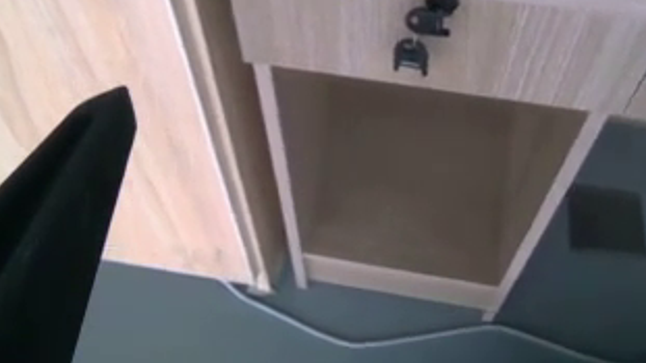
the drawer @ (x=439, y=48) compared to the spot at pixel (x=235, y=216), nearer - The drawer @ (x=439, y=48).
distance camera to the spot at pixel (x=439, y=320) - 1030mm.
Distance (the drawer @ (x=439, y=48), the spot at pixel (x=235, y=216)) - 396mm.
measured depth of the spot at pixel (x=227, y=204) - 782mm.
